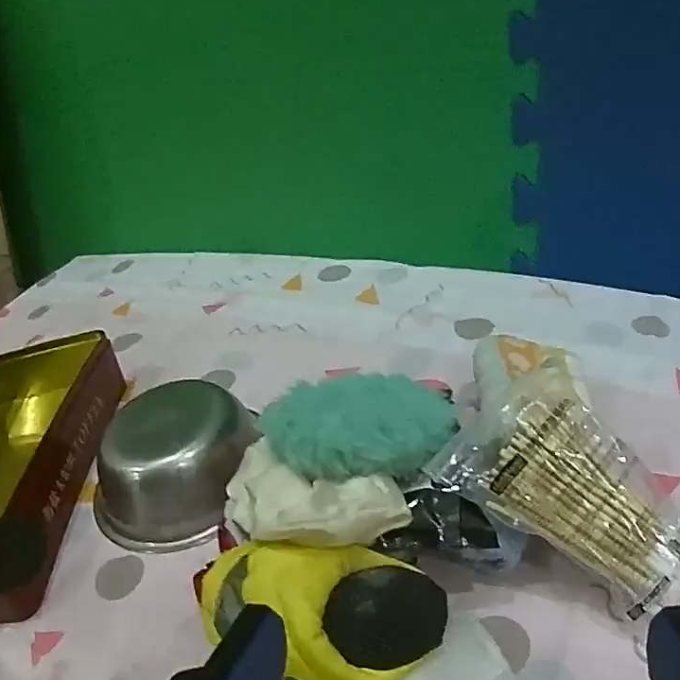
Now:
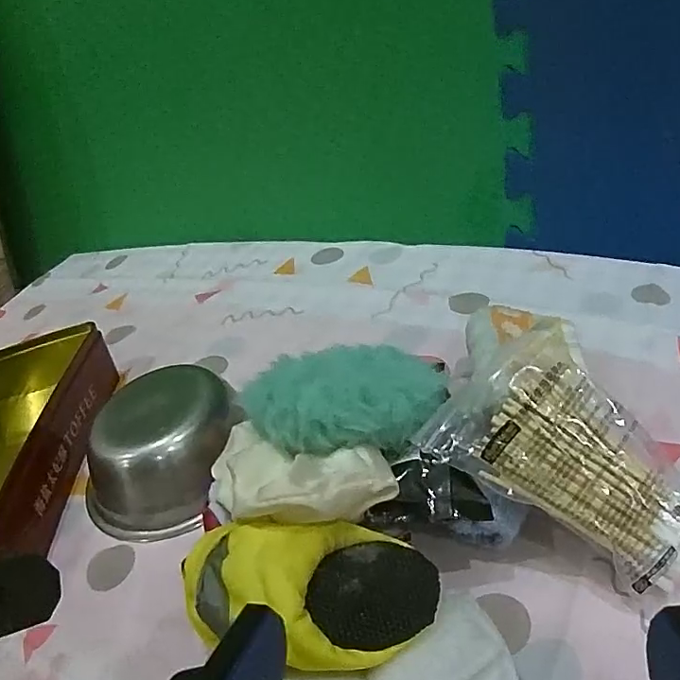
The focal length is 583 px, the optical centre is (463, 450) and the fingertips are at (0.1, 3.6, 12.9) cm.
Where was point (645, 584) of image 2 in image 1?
[639, 612]
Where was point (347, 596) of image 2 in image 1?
[361, 617]
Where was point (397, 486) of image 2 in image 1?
[410, 514]
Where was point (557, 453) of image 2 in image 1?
[561, 486]
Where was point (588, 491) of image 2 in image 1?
[589, 523]
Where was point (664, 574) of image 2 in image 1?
[657, 602]
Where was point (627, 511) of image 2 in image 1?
[625, 542]
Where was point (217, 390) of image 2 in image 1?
[229, 407]
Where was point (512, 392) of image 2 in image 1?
[520, 426]
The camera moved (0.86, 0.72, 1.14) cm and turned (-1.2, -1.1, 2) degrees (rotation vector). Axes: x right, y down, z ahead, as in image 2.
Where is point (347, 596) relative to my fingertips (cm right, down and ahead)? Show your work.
Match in image 1: (361, 617)
Lens distortion: small
With the camera's turn undone = (361, 617) rotated by (1.2, 1.1, -2) degrees = (379, 607)
Parallax in x = 379 - 347 = 32 px
Pixels from centre = 379 - 463 = -84 px
Depth = (focal length · move right - pixels from centre · move ahead) / parallax = (583 · 0.86 - (-84) · 1.14) / 32 = (501.38 - (-95.76)) / 32 = 597.14 / 32 = 18.7 cm
Right of the camera ≈ -3.8 cm
Down from the camera ≈ 4.9 cm
Offset = (right, down, depth) - fingertips = (-3.8, 4.9, 18.7) - (0.1, 3.6, 12.9) = (-3.9, 1.3, 5.8) cm
Between the fingers? no
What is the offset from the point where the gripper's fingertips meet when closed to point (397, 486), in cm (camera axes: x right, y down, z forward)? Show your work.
Match in image 1: (410, 514)
Lens distortion: small
With the camera's turn undone = (410, 514) rotated by (1.2, 1.1, -2) degrees = (423, 503)
Parallax in x = 423 - 397 = 26 px
Pixels from centre = 423 - 463 = -40 px
Depth = (focal length · move right - pixels from centre · move ahead) / parallax = (583 · 0.86 - (-40) · 1.14) / 26 = (501.38 - (-45.6)) / 26 = 546.98 / 26 = 21.0 cm
Right of the camera = (x - centre x) · depth / focal length = (397 - 463) · 21.0 / 583 = -2.4 cm
Down from the camera = (y - centre y) · depth / focal length = (486 - 450) · 21.0 / 583 = 1.3 cm
Offset = (right, down, depth) - fingertips = (-2.4, 1.3, 21.0) - (0.1, 3.6, 12.9) = (-2.5, -2.3, 8.1) cm
Between the fingers? no
